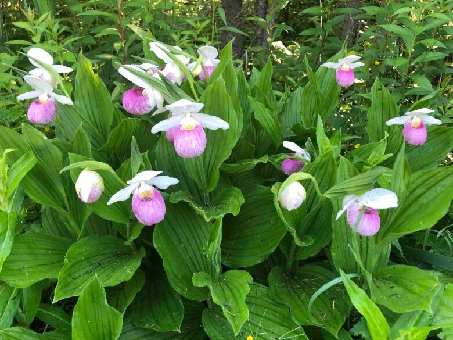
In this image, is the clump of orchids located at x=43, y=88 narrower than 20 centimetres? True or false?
true
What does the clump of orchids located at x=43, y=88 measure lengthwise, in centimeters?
roughly 10.8 centimetres
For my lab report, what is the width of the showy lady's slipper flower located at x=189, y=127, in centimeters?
roughly 8.5 centimetres
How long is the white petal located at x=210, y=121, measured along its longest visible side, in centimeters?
roughly 5.1 centimetres
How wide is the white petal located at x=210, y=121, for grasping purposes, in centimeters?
roughly 1.7 centimetres
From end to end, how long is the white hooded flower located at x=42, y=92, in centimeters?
roughly 7.8 centimetres
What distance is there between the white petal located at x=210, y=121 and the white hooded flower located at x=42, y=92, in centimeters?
roughly 26.5 centimetres
